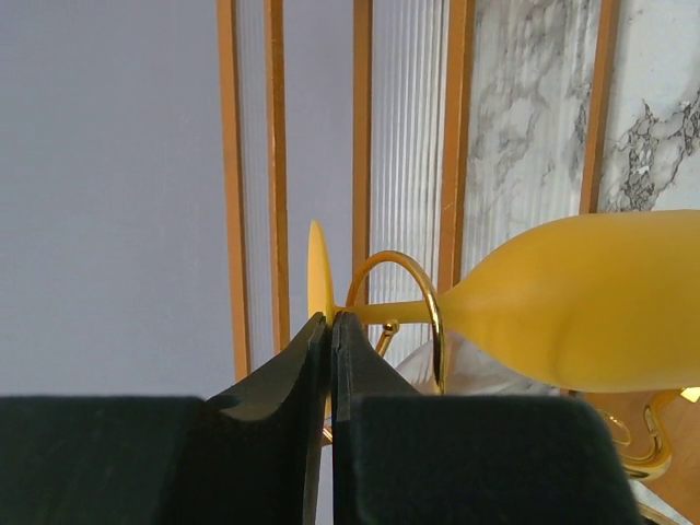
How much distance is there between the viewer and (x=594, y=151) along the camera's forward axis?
0.378m

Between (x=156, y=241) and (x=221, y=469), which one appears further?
(x=156, y=241)

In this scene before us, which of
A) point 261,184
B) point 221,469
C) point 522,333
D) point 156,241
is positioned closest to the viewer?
point 221,469

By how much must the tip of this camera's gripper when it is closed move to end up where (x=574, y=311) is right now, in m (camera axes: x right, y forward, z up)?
(0.085, 0.002, 0.003)

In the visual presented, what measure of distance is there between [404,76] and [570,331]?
14.97 inches

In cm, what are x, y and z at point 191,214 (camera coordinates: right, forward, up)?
(-20.0, 52.8, 6.6)

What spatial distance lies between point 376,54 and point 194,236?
12.19 inches

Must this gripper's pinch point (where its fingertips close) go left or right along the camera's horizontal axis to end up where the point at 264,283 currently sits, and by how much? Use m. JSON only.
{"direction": "left", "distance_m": 0.070}

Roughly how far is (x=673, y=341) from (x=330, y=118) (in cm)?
41.5

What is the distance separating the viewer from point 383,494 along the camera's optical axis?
2.9cm

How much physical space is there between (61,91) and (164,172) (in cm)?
12.0

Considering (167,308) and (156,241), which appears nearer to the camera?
(156,241)

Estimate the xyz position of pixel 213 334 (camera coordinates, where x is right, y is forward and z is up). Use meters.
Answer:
(-0.204, 0.621, -0.096)

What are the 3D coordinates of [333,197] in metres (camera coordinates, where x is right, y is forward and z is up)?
(-0.024, 0.484, 0.080)

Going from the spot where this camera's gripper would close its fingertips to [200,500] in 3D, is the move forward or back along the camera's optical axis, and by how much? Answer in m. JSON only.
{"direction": "back", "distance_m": 0.118}

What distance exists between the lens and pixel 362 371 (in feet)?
0.298

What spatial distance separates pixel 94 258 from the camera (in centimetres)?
48.8

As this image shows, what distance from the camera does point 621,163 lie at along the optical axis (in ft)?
1.244

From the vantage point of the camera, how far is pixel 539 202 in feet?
1.471

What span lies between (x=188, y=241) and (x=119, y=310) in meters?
0.119

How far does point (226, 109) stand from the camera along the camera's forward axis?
0.353 metres

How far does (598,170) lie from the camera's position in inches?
15.33

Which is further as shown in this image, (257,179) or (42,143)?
(42,143)

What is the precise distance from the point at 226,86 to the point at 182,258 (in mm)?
266

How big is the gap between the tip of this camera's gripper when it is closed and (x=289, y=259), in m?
0.165

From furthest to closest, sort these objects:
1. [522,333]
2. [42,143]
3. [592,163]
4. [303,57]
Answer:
1. [303,57]
2. [42,143]
3. [592,163]
4. [522,333]

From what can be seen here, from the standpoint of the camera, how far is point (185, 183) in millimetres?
507
